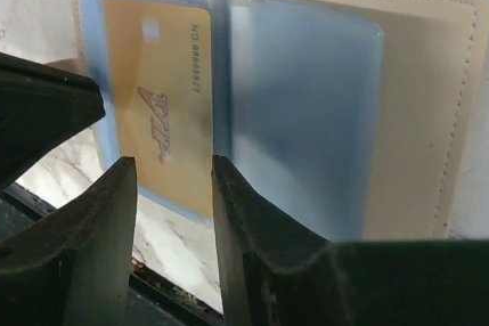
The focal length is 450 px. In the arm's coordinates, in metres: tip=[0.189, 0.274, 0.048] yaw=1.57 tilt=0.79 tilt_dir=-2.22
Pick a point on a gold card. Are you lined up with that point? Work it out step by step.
Gold card: at (159, 41)
Going straight down, the gripper lands at: (216, 137)
Offset right in the image ~ -0.026 m
Offset up in the image ~ 0.032 m
Image right, in the arm's axes = (cos(yaw), sin(yaw)) = (cos(1.57), sin(1.57)) = (0.001, 1.000)
Image up, in the arm's axes = (-sin(yaw), cos(yaw)) = (-1.000, 0.001)
Move = offset right * image right + offset up * image up = -0.026 * (0.001, 1.000) + 0.032 * (-1.000, 0.001) = (-0.032, -0.026) m
New position = tip + move = (0.189, 0.274) + (-0.032, -0.026) = (0.157, 0.248) m
Length of the move = sqrt((-0.032)**2 + (-0.026)**2) = 0.041 m
Lined up (within 0.02 m)? 0.041 >= 0.02, so no
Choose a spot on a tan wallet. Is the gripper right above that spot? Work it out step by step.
Tan wallet: at (437, 26)
Going straight down, the gripper lands at: (216, 137)
Offset right in the image ~ 0.064 m
Offset up in the image ~ 0.050 m
Image right, in the arm's axes = (cos(yaw), sin(yaw)) = (cos(1.57), sin(1.57)) = (0.001, 1.000)
Image up, in the arm's axes = (-sin(yaw), cos(yaw)) = (-1.000, 0.001)
Move = offset right * image right + offset up * image up = 0.064 * (0.001, 1.000) + 0.050 * (-1.000, 0.001) = (-0.050, 0.064) m
New position = tip + move = (0.189, 0.274) + (-0.050, 0.064) = (0.139, 0.338) m
Length of the move = sqrt((-0.050)**2 + 0.064**2) = 0.081 m
Lined up (within 0.02 m)? 0.081 >= 0.02, so no
